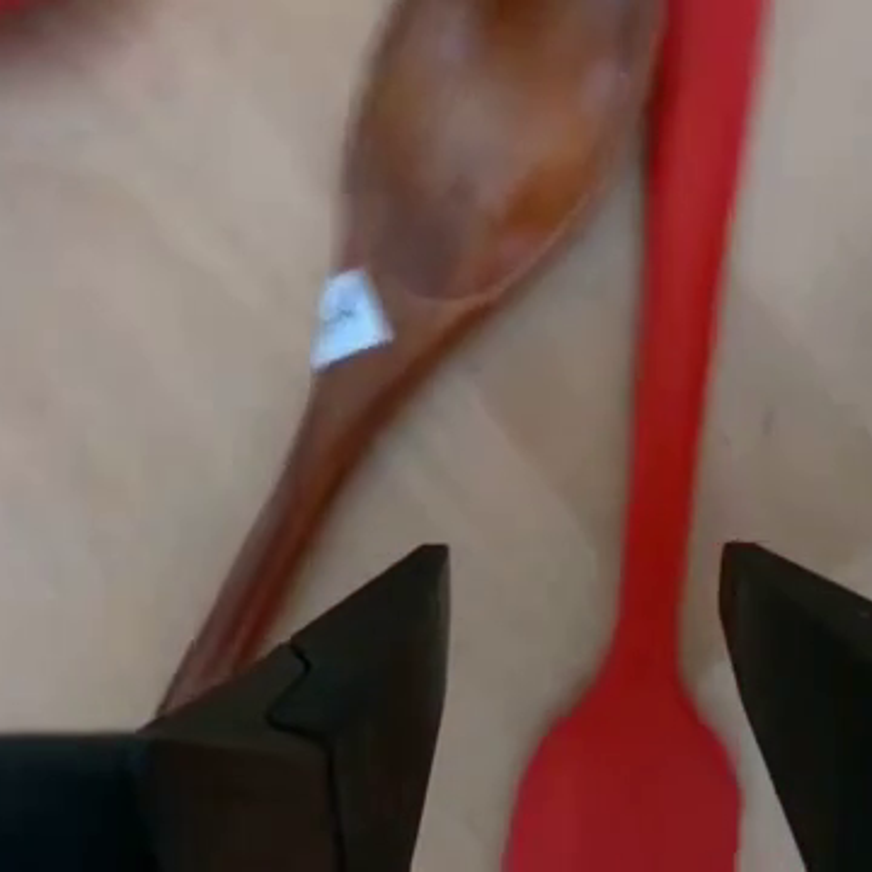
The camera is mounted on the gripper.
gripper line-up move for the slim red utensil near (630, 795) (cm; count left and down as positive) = (-1.0, 4.6)
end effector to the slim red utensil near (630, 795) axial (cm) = 0.7
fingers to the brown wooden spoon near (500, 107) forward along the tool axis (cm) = 3.3
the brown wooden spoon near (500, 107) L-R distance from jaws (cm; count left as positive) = 1.2
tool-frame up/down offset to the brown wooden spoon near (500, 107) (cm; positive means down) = -6.2
